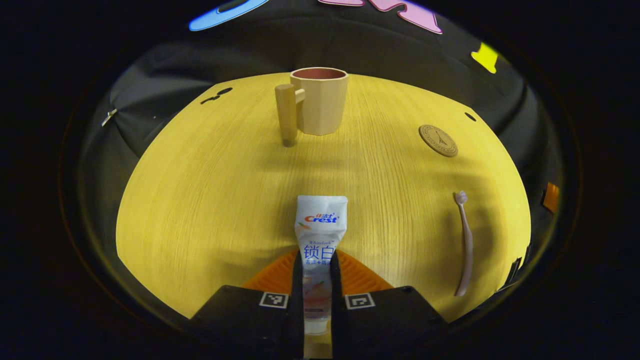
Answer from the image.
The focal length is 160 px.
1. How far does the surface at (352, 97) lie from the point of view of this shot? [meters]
0.293 meters.
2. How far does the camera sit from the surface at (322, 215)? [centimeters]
13.2 centimeters.
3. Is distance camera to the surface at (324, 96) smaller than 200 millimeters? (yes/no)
Yes.
